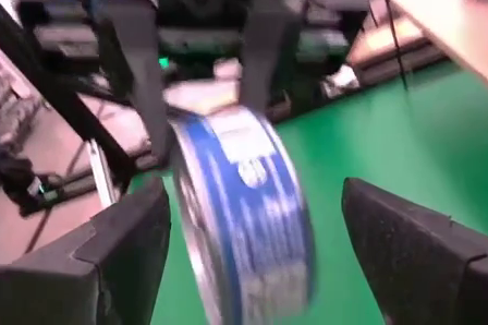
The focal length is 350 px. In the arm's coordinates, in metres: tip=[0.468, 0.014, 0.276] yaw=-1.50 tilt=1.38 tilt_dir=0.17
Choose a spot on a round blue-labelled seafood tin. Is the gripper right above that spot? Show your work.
Round blue-labelled seafood tin: pixel (243, 209)
Going straight down, the gripper lands at: (268, 204)
Error right in the picture ≈ -0.008 m
Error up in the picture ≈ -0.001 m
Picture right, in the arm's axes = (cos(yaw), sin(yaw)) = (cos(-1.50), sin(-1.50)) = (0.071, -0.997)
Picture up, in the arm's axes = (-sin(yaw), cos(yaw)) = (0.997, 0.071)
Move = error right × picture right + error up × picture up = -0.008 × (0.071, -0.997) + (-0.001) × (0.997, 0.071) = (-0.002, 0.008) m
Goal = tip + move = (0.468, 0.014) + (-0.002, 0.008) = (0.466, 0.022) m
Length of the move = √((-0.002)² + 0.008²) = 0.008 m
Lined up (within 0.02 m)? 0.008 < 0.02, so yes
